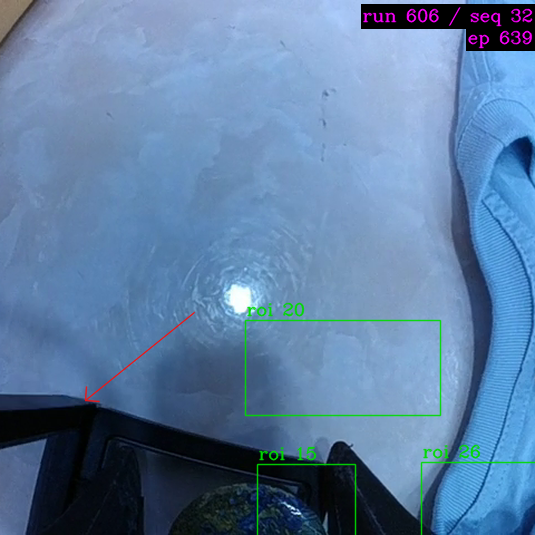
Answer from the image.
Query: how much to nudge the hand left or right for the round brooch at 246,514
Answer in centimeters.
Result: right: 0.3
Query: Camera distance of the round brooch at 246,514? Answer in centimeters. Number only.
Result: 7.4
